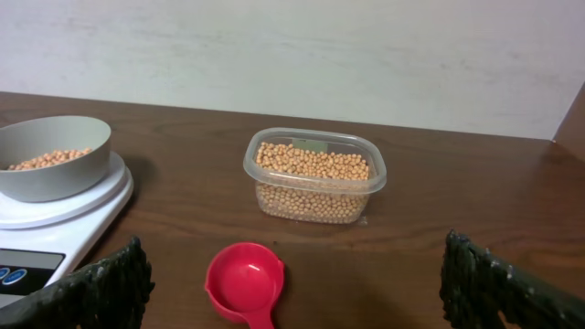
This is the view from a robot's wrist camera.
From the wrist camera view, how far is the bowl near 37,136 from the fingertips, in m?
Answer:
0.377 meters.
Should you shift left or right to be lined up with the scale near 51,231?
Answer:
My answer: left.
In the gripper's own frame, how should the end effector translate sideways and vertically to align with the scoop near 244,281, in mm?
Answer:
It's 41 millimeters to the left and 134 millimeters down in the gripper's frame.
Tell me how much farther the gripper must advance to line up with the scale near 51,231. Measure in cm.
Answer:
Approx. 15.6 centimeters.
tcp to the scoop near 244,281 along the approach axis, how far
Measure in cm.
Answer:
12.3 centimeters or so.
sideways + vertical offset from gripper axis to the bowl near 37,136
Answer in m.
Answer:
Aligning the claw with the bowl near 37,136 in the gripper's frame takes 0.287 meters to the left and 0.040 meters down.
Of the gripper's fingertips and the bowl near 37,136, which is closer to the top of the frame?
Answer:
The bowl near 37,136 is nearer the top of the frame than the gripper's fingertips.
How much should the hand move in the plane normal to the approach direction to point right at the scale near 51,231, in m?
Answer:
Aligning the claw with the scale near 51,231 in gripper coordinates takes 0.229 meters to the left and 0.106 meters down.
